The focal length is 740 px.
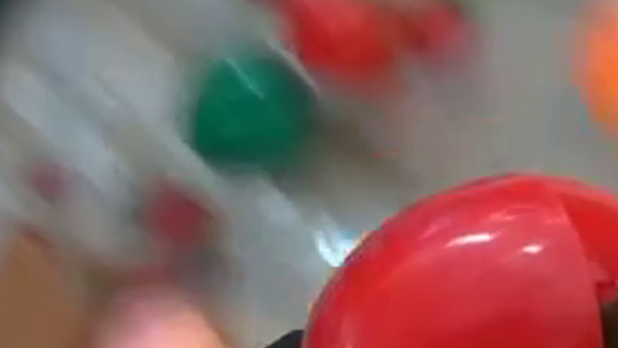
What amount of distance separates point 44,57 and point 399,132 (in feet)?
1.016

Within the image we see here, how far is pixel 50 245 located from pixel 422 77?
0.256 metres

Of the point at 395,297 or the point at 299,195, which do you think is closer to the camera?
the point at 395,297

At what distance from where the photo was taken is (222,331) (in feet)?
1.249

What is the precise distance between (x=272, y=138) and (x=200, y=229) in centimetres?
9.0

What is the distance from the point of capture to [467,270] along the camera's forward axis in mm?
75

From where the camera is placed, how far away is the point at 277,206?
38.6 cm

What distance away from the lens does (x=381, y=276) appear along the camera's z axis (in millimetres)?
80

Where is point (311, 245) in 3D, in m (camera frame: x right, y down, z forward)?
(0.002, 0.035, 0.364)

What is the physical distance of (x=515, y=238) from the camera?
7.6cm

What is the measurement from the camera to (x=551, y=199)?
81mm

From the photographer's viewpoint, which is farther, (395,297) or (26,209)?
(26,209)

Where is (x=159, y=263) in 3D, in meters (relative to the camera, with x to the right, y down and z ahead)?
(-0.078, 0.049, 0.423)

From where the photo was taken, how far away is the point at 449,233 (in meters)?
0.080

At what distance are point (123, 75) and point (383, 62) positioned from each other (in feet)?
0.711

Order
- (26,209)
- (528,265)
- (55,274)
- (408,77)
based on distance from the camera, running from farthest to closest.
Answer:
(26,209) → (55,274) → (408,77) → (528,265)

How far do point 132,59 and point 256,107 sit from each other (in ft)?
0.614

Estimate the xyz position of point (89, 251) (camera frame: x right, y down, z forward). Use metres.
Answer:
(-0.124, 0.047, 0.463)

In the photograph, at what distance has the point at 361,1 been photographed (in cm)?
33.4

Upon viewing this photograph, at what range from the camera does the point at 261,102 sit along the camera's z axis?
0.341m

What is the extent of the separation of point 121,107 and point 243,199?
131 mm

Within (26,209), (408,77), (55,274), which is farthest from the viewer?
(26,209)

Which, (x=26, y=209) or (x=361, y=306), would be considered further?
(x=26, y=209)
